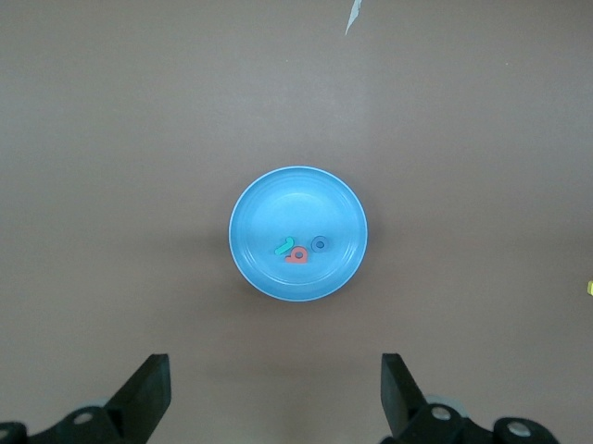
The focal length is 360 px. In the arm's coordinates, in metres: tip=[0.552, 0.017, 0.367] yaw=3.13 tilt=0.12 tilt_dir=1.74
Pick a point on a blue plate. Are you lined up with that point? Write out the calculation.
Blue plate: at (297, 227)
Spot straight below the gripper: (286, 216)
Gap right in the picture: about 0.016 m
Gap up in the picture: about -0.016 m
Picture right, in the arm's axes = (cos(yaw), sin(yaw)) = (cos(3.13), sin(3.13)) = (-1.000, 0.012)
Picture up, in the arm's axes = (-sin(yaw), cos(yaw)) = (-0.012, -1.000)
Move = gap right * picture right + gap up * picture up = 0.016 * (-1.000, 0.012) + (-0.016) * (-0.012, -1.000) = (-0.016, 0.016) m
Goal = tip + move = (0.552, 0.017) + (-0.016, 0.016) = (0.536, 0.033) m
Distance to move = sqrt((-0.016)^2 + 0.016^2) = 0.023 m
Lined up (within 0.02 m)? 0.023 >= 0.02, so no
